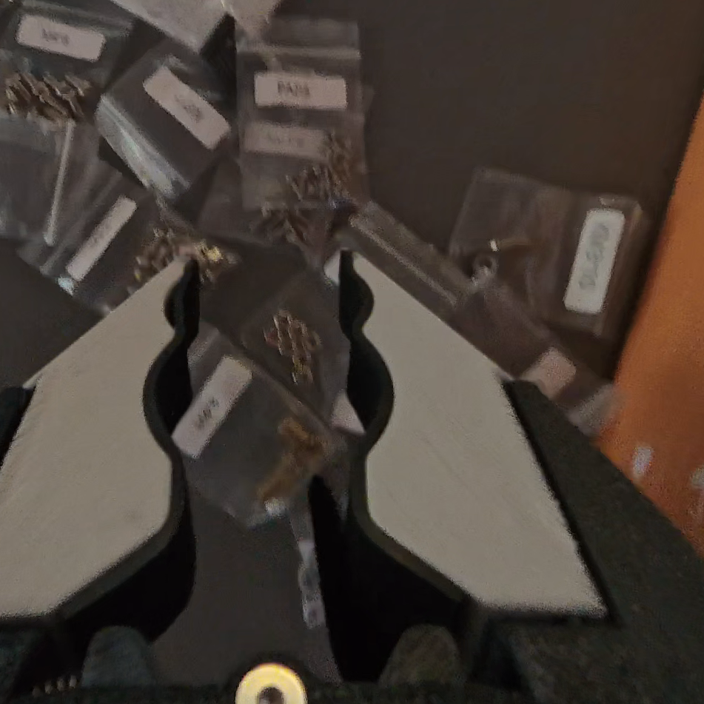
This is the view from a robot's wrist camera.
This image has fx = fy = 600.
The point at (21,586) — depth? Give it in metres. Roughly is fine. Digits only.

0.06

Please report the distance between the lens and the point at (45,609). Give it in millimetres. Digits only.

60

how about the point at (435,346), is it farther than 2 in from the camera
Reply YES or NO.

YES

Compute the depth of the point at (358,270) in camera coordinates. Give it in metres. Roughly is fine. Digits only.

0.13

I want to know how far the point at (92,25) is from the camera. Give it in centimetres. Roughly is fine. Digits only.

19

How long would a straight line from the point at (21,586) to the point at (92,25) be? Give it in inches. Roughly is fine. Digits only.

8

